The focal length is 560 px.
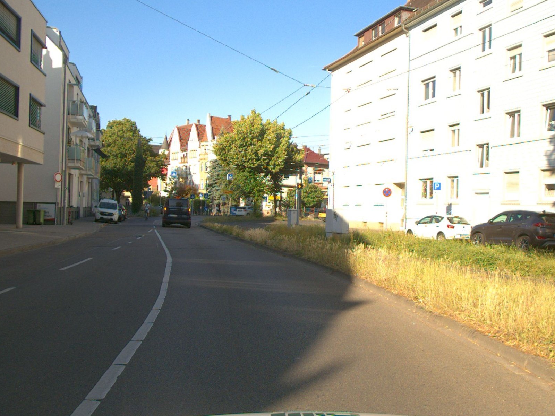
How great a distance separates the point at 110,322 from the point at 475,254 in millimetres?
11433

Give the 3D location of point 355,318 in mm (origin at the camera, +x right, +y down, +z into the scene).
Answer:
(1074, 1453, 7755)

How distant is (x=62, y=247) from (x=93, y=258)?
5464 millimetres

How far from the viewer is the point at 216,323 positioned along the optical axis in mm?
7372

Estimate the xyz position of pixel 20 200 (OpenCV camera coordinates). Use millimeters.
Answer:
(-16539, -483, 36252)

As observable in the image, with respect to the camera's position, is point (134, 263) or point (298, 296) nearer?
point (298, 296)

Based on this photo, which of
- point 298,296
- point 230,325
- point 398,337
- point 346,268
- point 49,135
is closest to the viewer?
point 398,337

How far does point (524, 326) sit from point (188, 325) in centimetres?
405

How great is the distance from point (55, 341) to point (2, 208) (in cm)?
3376

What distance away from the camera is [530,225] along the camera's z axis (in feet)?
69.7

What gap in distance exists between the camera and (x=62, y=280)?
468 inches

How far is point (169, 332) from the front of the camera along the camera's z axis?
270 inches

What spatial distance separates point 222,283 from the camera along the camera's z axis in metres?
11.5

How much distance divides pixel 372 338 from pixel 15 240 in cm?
1970

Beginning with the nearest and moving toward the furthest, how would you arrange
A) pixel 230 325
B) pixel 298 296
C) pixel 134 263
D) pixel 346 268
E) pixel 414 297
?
pixel 230 325 < pixel 414 297 < pixel 298 296 < pixel 346 268 < pixel 134 263

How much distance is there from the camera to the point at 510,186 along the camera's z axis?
93.4 feet

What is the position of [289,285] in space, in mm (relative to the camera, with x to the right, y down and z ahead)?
(245, 1455, 10977)

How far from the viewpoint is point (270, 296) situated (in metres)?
9.60

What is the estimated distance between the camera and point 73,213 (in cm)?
4361

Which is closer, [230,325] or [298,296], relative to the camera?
[230,325]

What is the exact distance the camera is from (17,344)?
643 cm

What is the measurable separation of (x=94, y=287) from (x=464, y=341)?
281 inches

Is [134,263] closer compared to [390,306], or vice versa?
[390,306]
